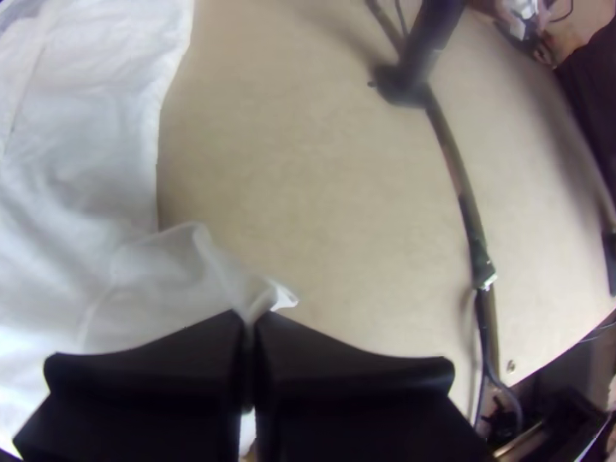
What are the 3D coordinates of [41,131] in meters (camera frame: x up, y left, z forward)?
(0.094, 0.229, 0.170)

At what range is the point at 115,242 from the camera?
0.157 metres

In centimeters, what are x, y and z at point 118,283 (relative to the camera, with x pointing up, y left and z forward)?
(-3.2, 11.2, 14.9)

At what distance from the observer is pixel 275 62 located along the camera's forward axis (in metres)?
0.218

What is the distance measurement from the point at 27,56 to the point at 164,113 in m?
0.294

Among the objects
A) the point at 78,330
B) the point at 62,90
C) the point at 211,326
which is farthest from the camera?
the point at 62,90

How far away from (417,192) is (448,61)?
18.3cm

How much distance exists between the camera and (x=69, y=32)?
0.698 ft

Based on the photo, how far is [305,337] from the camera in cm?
7.3

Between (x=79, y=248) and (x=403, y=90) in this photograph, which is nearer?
(x=79, y=248)

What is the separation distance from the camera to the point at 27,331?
0.129 meters

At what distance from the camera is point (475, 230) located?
19.5cm

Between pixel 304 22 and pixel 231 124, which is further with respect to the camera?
pixel 304 22

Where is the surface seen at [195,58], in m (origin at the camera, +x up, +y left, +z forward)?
(0.152, 0.090, 0.212)

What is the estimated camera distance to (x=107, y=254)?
155 mm

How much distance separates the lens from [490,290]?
0.602 feet

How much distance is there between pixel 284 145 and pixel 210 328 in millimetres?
146

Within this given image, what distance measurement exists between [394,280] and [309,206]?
70 mm

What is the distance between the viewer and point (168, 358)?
0.160 feet

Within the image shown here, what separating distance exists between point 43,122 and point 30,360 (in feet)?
0.684

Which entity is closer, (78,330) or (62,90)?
(78,330)

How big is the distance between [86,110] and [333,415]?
26.1cm

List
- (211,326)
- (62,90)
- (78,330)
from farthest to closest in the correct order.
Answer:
(62,90)
(78,330)
(211,326)
